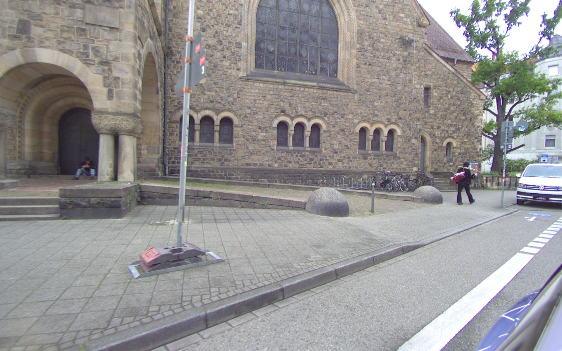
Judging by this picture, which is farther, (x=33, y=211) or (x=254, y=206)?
(x=254, y=206)

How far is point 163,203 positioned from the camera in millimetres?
8341

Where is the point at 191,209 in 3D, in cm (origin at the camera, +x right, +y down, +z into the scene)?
(-233, 98, 792)

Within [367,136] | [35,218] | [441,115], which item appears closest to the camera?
[35,218]

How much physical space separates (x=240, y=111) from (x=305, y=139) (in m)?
4.17

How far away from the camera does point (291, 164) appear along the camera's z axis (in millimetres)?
16783

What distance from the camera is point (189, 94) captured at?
393cm

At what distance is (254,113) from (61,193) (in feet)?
36.5

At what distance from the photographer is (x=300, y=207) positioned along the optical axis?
865cm

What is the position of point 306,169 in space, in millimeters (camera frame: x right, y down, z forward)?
(1735, -153, 16978)

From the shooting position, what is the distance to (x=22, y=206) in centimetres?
631

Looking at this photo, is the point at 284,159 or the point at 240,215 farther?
the point at 284,159

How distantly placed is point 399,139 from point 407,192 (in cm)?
423

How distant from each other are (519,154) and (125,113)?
59.1m

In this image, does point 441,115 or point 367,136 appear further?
point 441,115

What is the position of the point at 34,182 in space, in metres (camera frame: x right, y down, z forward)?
(-8.29, 0.34, 9.94)

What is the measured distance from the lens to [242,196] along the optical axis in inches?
341

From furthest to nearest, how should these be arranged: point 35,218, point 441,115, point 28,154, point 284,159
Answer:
point 441,115 > point 284,159 > point 28,154 > point 35,218

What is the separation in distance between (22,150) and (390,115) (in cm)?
1904

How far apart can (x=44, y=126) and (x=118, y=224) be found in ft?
32.0

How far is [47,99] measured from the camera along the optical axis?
12.3 m

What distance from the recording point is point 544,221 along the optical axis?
902 centimetres

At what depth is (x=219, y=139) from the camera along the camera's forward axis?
16.1 metres
